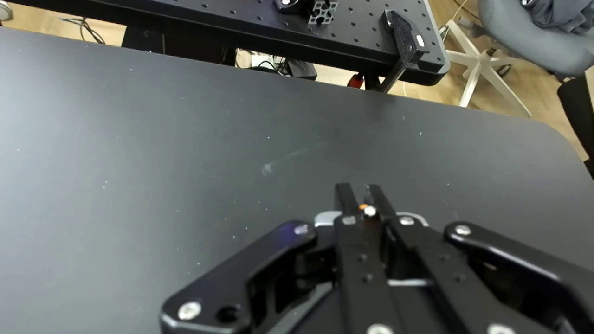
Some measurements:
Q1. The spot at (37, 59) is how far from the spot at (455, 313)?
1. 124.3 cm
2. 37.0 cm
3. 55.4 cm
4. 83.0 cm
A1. 2. 37.0 cm

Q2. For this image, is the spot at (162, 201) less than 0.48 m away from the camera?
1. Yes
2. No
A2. 1. Yes

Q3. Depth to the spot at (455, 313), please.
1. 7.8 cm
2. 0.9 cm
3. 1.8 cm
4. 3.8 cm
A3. 1. 7.8 cm

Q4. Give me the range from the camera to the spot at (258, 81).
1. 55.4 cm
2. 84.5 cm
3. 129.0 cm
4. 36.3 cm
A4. 4. 36.3 cm

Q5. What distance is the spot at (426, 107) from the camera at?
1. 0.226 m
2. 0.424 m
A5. 2. 0.424 m

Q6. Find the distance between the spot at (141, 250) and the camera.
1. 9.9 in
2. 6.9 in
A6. 1. 9.9 in

